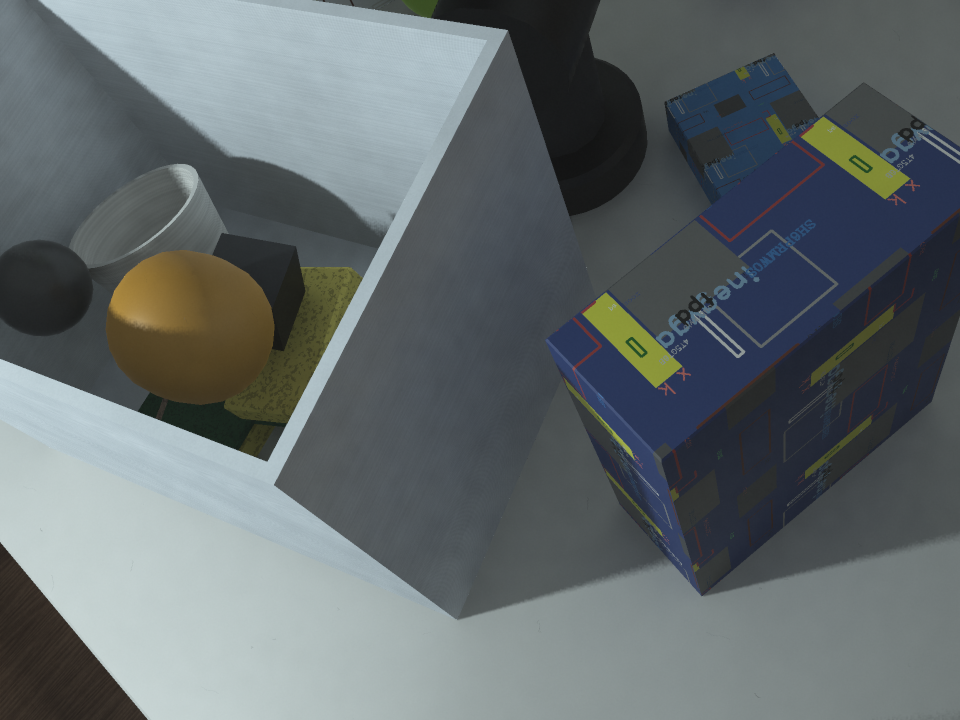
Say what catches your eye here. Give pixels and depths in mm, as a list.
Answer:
- box (774, 335): 338 mm

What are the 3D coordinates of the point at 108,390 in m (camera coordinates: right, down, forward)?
(-0.240, 0.020, 0.649)

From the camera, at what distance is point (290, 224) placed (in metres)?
0.67

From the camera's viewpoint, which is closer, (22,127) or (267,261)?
(267,261)

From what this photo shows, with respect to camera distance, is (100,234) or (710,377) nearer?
(710,377)

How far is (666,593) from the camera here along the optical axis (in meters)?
0.50

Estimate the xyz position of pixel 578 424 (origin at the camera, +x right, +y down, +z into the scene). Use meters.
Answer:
(0.055, 0.036, 0.556)

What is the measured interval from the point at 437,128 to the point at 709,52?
253mm

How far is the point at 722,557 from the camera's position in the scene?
468mm

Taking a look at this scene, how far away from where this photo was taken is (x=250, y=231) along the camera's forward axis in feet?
2.22

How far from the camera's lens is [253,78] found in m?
0.51

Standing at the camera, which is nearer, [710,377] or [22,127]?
[710,377]

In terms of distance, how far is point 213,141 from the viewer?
1.962 feet

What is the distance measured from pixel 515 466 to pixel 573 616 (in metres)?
0.08

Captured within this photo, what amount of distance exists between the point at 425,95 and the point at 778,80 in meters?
0.24

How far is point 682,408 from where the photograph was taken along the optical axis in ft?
1.10

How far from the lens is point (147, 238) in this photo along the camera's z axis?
23.89 inches

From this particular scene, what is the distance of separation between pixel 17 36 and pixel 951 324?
0.49 metres
